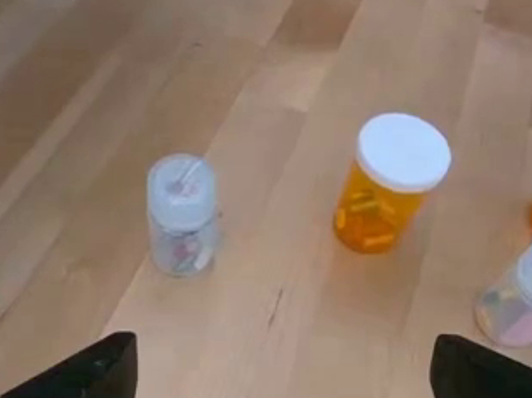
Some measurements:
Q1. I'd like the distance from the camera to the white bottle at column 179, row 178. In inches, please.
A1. approx. 10.0 in

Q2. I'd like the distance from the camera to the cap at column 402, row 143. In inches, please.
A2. approx. 10.6 in

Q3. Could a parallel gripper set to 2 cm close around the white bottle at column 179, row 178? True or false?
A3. false

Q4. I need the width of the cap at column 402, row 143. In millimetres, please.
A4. approx. 45 mm

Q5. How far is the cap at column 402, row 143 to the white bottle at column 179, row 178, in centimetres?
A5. approx. 10.9 cm

